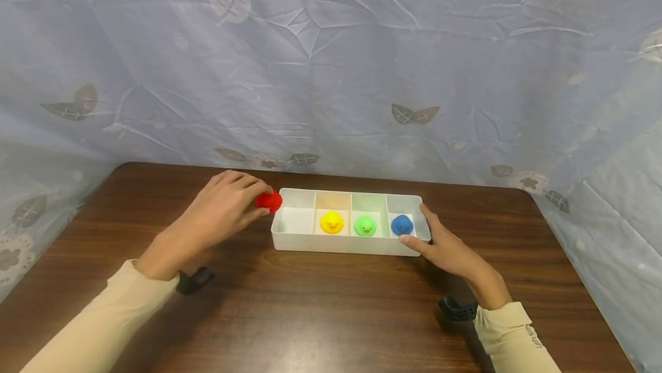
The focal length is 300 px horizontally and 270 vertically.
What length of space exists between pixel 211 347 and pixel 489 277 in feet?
1.407

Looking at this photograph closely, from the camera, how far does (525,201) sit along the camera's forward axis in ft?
2.387

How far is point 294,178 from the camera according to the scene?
742mm

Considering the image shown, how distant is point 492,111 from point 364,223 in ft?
1.117

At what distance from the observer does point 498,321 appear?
1.321ft

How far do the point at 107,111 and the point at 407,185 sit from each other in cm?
65.3

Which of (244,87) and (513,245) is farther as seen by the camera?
(513,245)

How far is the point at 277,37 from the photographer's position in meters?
0.440

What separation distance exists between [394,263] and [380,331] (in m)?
0.134

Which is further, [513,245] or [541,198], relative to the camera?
[541,198]

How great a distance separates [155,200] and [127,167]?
155 mm

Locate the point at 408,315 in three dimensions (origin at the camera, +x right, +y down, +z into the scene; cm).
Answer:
(13.1, 24.1, 50.8)

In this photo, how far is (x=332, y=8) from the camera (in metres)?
0.406

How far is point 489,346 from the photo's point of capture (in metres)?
0.409

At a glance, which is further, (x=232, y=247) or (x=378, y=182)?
(x=378, y=182)

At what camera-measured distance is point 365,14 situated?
408 mm

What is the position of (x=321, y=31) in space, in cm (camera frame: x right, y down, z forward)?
(-1.4, -25.2, 43.3)

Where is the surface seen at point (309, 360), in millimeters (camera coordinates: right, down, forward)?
(-32, 285, 453)

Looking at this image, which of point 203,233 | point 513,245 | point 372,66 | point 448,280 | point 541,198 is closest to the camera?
point 203,233

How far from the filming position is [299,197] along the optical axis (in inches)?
24.34

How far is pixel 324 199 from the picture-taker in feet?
2.014

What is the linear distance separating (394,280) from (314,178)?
33.4 centimetres

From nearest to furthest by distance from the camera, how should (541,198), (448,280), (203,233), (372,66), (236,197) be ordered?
1. (203,233)
2. (236,197)
3. (372,66)
4. (448,280)
5. (541,198)
